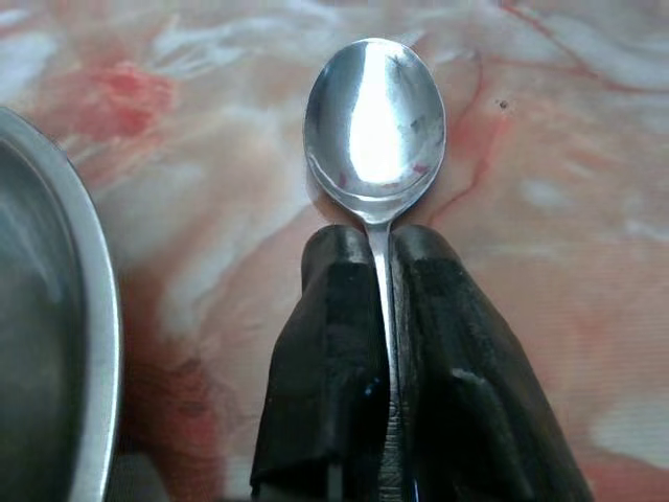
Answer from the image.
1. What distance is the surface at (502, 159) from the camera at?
132 mm, roughly.
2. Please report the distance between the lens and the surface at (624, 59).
165 mm or so.
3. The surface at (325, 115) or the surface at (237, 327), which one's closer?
That's the surface at (237, 327).
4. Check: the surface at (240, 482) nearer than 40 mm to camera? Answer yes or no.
no
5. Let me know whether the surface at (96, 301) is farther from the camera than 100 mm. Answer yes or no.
no
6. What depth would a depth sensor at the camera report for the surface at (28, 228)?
Maybe 104 mm.
